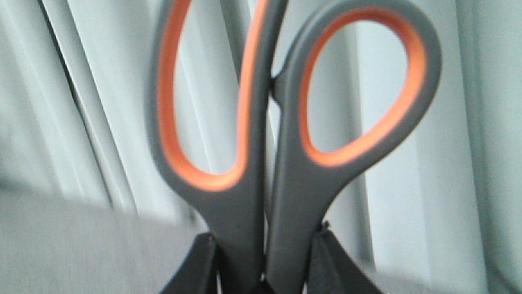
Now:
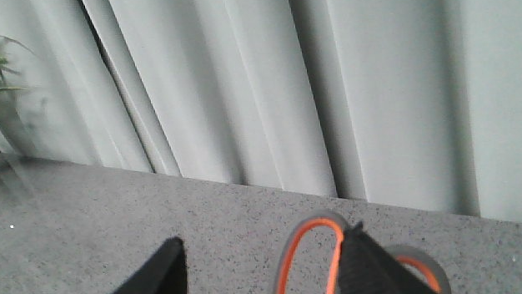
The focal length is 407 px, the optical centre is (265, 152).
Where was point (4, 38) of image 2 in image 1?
out of view
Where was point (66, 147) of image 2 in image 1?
[28, 179]
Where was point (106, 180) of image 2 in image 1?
[66, 214]
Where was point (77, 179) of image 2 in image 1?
[37, 212]
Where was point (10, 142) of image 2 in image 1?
out of view
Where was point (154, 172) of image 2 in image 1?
[113, 209]
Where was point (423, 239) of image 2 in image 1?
hidden
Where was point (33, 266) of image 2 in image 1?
out of view
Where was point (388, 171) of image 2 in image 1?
hidden
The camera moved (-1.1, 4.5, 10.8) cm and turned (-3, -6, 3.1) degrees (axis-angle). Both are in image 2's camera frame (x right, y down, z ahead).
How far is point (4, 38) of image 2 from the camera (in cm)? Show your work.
Match in image 1: out of view, so can't triangulate
Depth: about 74.0 cm
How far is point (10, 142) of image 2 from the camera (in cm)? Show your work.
Match in image 1: out of view, so can't triangulate
Depth: about 96.2 cm
